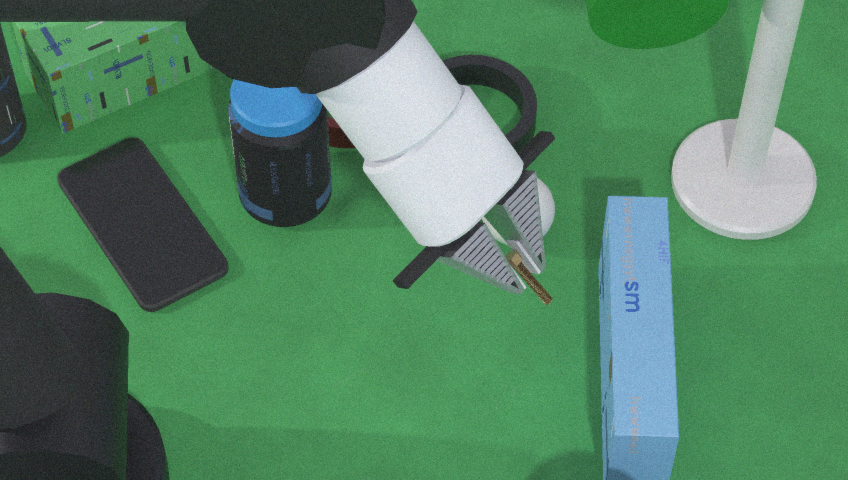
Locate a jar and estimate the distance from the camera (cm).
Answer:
(280, 153), 133.6 cm

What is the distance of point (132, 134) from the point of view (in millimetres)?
1464

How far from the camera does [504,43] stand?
4.977 ft

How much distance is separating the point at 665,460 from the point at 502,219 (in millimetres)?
229

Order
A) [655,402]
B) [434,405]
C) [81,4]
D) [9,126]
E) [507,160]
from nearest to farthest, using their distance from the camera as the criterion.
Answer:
[81,4]
[507,160]
[655,402]
[434,405]
[9,126]

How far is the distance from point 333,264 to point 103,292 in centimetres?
16.5

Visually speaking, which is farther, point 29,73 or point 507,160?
point 29,73

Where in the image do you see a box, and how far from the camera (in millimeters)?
(103, 64), 1430 millimeters

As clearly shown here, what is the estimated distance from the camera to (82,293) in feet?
4.530

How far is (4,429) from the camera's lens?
1145mm

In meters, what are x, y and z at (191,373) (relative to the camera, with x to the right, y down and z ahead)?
(-0.161, 0.093, 1.343)

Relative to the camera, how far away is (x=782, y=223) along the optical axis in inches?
55.17

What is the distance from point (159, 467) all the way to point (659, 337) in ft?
1.104

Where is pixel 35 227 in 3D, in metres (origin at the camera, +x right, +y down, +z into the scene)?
(-0.284, -0.009, 1.414)

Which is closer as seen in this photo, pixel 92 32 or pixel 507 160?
pixel 507 160

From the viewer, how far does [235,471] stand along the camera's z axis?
129.8 centimetres

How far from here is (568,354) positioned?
135.2cm

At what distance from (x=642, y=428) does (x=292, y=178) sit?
1.039 ft

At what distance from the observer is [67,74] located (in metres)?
1.417
